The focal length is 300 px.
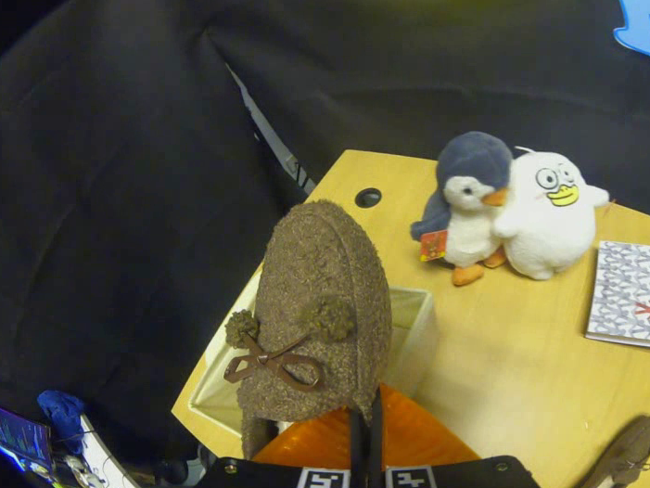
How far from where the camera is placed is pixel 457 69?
1.485ft

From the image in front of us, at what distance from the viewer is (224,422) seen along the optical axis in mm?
276

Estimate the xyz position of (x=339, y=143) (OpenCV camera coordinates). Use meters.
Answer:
(0.034, -0.323, 0.810)

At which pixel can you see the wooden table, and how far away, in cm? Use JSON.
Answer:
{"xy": [506, 366], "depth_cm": 32.4}

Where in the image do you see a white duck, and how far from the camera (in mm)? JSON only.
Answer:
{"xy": [551, 215], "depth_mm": 292}

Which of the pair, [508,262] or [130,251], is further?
[130,251]

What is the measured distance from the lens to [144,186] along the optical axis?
69.9 cm

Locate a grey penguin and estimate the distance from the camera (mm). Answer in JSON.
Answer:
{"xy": [465, 206], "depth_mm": 324}

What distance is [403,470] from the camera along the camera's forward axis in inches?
2.35

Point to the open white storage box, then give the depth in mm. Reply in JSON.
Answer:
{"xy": [414, 331], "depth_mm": 253}

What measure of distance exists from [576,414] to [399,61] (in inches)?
30.03

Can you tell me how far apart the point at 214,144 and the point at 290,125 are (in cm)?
23.1

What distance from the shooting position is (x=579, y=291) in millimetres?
331

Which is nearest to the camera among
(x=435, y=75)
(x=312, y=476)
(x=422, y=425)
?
(x=312, y=476)

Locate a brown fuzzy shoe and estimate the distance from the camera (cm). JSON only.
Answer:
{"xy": [320, 313], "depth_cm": 12.0}

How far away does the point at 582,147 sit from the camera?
409 mm

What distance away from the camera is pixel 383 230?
552 millimetres

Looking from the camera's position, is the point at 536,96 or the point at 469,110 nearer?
the point at 536,96

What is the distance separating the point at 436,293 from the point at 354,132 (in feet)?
1.74

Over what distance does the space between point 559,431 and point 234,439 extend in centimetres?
51.5

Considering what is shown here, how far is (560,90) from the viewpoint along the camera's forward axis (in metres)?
0.35

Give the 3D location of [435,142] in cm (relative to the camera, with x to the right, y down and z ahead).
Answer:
(24.5, -27.5, 63.7)
